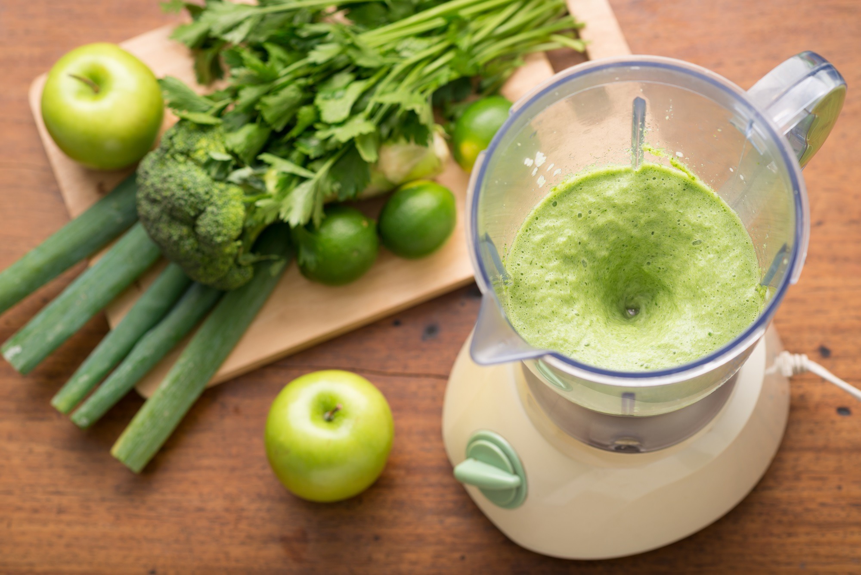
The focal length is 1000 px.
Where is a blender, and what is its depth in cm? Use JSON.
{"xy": [645, 420], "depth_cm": 46.8}
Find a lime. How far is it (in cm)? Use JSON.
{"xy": [336, 246], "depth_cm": 57.3}
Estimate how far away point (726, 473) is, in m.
0.521
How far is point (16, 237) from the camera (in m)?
0.645
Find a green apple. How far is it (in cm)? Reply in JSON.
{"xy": [329, 435], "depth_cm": 56.2}
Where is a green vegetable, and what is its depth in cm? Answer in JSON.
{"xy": [202, 356], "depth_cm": 59.8}
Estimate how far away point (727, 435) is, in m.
0.504
